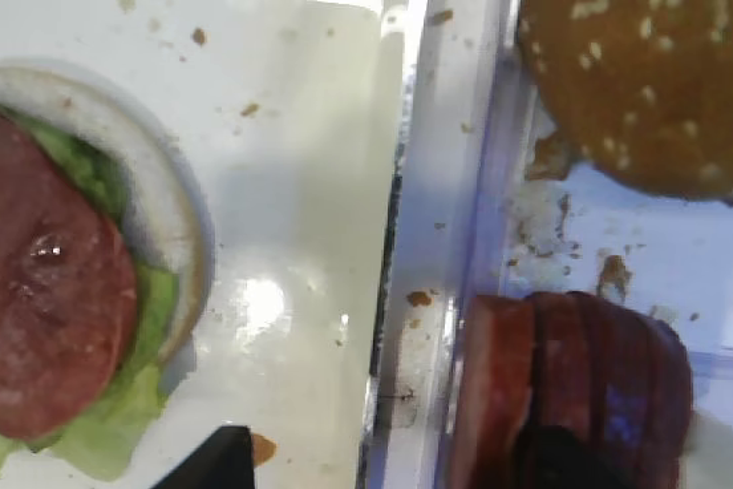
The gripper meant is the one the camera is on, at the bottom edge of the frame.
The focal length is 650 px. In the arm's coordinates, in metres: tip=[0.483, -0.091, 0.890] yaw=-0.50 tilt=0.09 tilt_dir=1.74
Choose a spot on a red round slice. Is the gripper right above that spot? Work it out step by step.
Red round slice: pixel (51, 271)
Spot straight below the gripper: (407, 333)
Gap right in the image: about -0.085 m
Gap up in the image: about 0.026 m
Image right, in the arm's axes = (cos(yaw), sin(yaw)) = (cos(-0.50), sin(-0.50)) = (0.878, -0.479)
Image up, in the arm's axes = (-sin(yaw), cos(yaw)) = (0.479, 0.878)
Move = gap right * image right + gap up * image up = -0.085 * (0.878, -0.479) + 0.026 * (0.479, 0.878) = (-0.062, 0.064) m
Target = tip + move = (0.483, -0.091) + (-0.062, 0.064) = (0.421, -0.027) m
Length of the move = sqrt((-0.062)^2 + 0.064^2) = 0.089 m
Lined up (within 0.02 m)? 0.089 >= 0.02, so no
